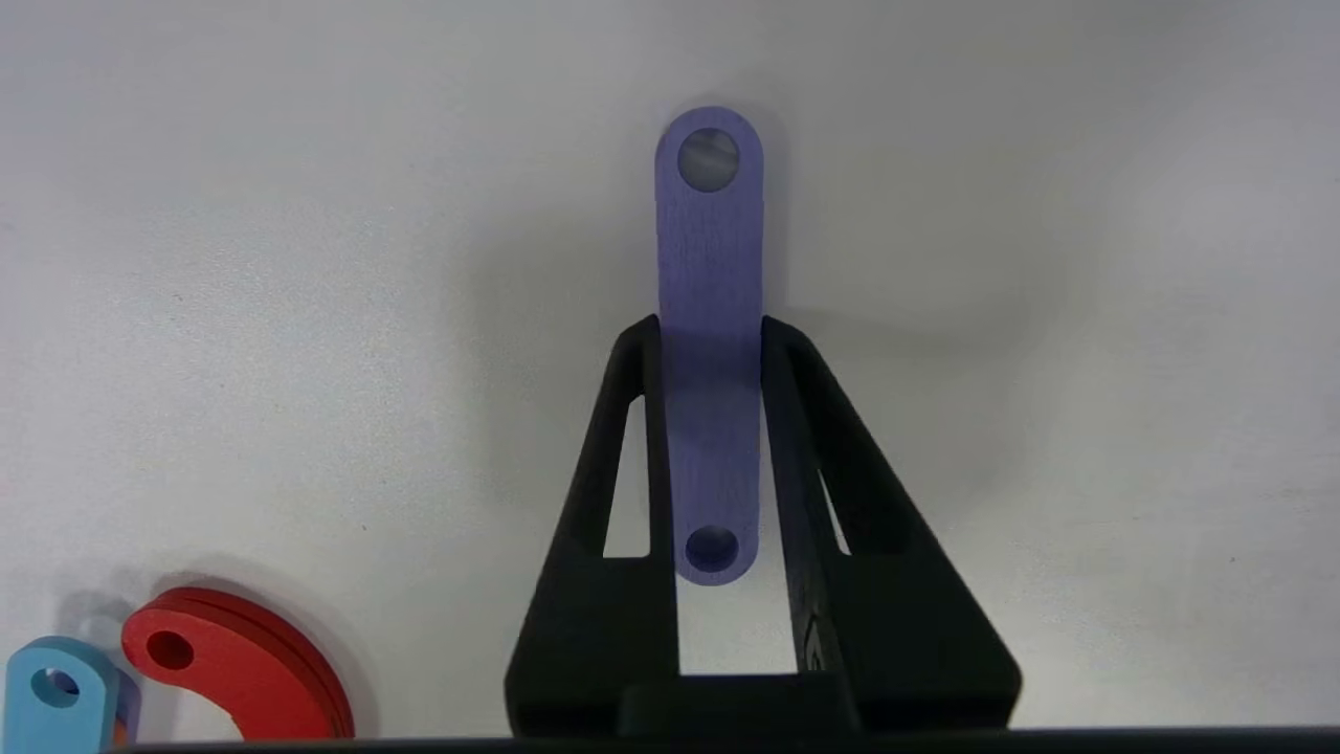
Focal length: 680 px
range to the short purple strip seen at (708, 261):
10.7 cm
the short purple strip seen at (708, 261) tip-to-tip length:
8.1 cm
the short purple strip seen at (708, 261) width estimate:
1.6 cm
